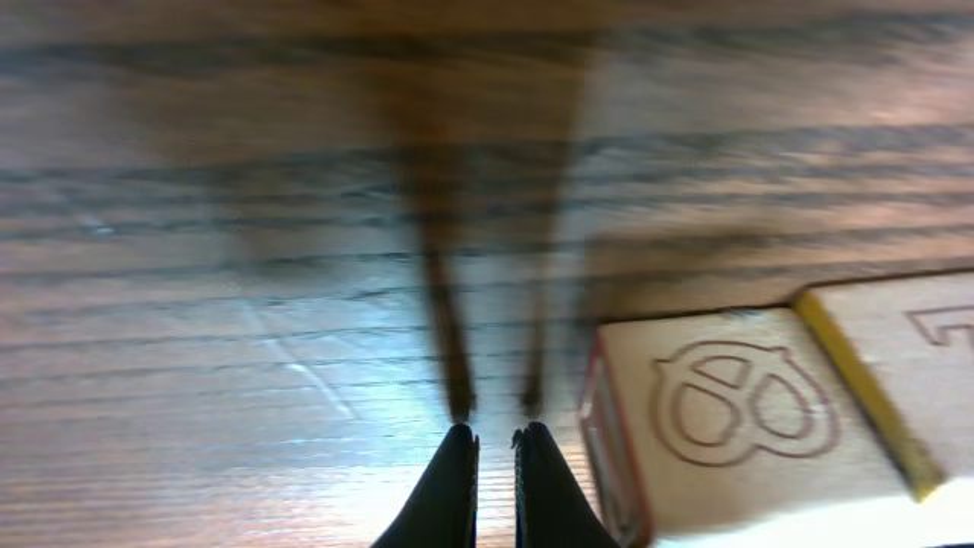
the red-line drawing at pixel (763, 366) - width: 0.9 inches.
3D dist the red-line drawing at pixel (763, 366) to the pretzel-marked block at pixel (755, 465): 0.6 inches.
the pretzel-marked block at pixel (755, 465) depth (from camera): 2.4 inches.
